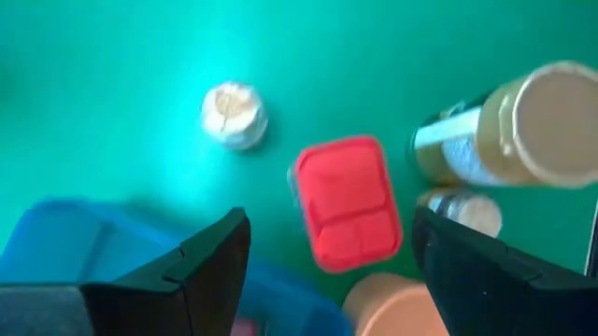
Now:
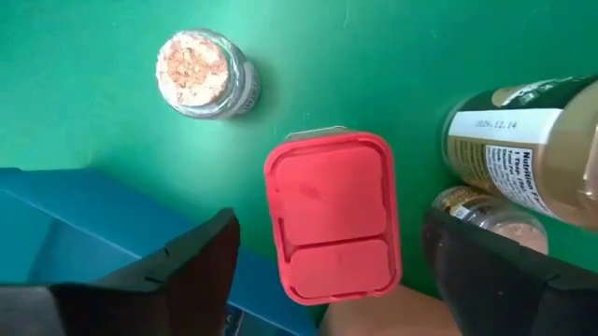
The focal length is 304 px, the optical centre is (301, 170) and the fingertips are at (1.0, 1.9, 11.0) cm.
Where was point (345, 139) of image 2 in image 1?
[350, 141]
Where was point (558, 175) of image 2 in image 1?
[488, 147]
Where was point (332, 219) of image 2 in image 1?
[347, 197]
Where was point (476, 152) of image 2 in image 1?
[437, 152]
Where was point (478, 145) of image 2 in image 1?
[437, 146]
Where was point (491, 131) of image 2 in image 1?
[443, 133]
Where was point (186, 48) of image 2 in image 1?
[227, 94]
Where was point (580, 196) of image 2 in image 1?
[502, 156]
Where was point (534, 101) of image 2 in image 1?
[465, 107]
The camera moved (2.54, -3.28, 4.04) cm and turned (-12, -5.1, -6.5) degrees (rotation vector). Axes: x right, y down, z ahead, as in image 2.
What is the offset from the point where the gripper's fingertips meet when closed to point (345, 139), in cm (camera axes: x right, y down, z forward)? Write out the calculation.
Match in image 1: (350, 141)
Lens distortion: small
With the camera's turn undone = (350, 141) rotated by (12, 5.1, 6.5) degrees = (388, 81)
Shift in y = 81 - 139 = -58 px
Pixels from centre = 81 - 170 = -89 px
Depth = (focal length · move down - pixels from centre · move ahead) / shift = (304 · (-3.28) - (-89) · 4.04) / (-58) = (-997.12 - (-359.56)) / (-58) = -637.56 / (-58) = 11.0 cm
Right of the camera = (x - centre x) · depth / focal length = (345 - 301) · 11.0 / 304 = 1.6 cm
Down from the camera = (y - centre y) · depth / focal length = (139 - 170) · 11.0 / 304 = -1.1 cm
Offset = (right, down, depth) - fingertips = (1.6, -1.1, 11.0) - (1.0, 1.9, 11.0) = (0.6, -3.0, 0.0) cm
Between the fingers? no
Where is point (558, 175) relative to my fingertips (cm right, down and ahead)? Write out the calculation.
Match in image 1: (488, 147)
Lens distortion: small
With the camera's turn undone = (488, 147) rotated by (12, 5.1, 6.5) degrees = (540, 103)
Shift in y = 103 - 175 = -72 px
Pixels from centre = 103 - 170 = -67 px
Depth = (focal length · move down - pixels from centre · move ahead) / shift = (304 · (-3.28) - (-67) · 4.04) / (-72) = (-997.12 - (-270.68)) / (-72) = -726.44 / (-72) = 10.1 cm
Right of the camera ≈ 8.7 cm
Down from the camera ≈ 0.2 cm
Offset = (right, down, depth) - fingertips = (8.7, 0.2, 10.1) - (1.0, 1.9, 11.0) = (7.7, -1.7, -0.9) cm
Between the fingers? no
